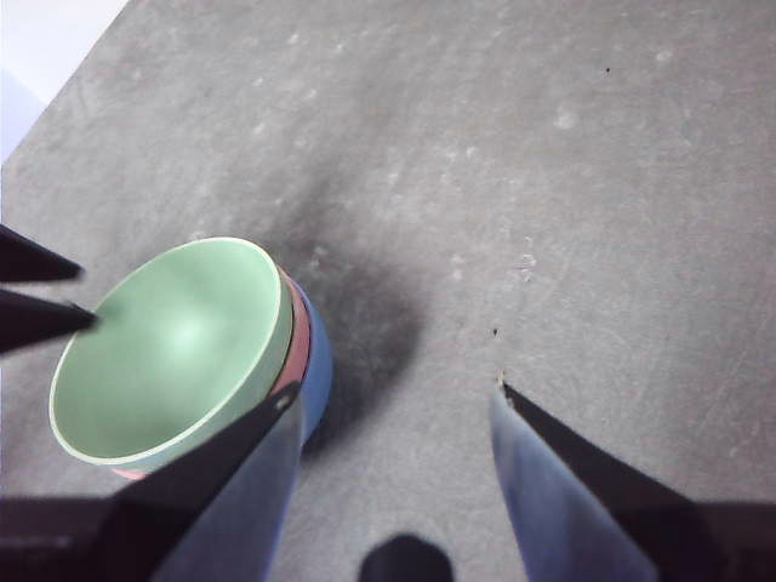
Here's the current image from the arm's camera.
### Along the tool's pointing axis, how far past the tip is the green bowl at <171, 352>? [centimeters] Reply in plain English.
Along the gripper's pointing direction, the green bowl at <171, 352> lies ahead of the fingertips by 22.1 cm.

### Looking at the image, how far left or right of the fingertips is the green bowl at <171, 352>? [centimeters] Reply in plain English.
The lateral shift required before the jaws line up with the green bowl at <171, 352> is 15.5 cm to the left.

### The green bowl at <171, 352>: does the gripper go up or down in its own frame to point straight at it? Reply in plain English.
In gripper coordinates, the vertical direction toward the green bowl at <171, 352> is down.

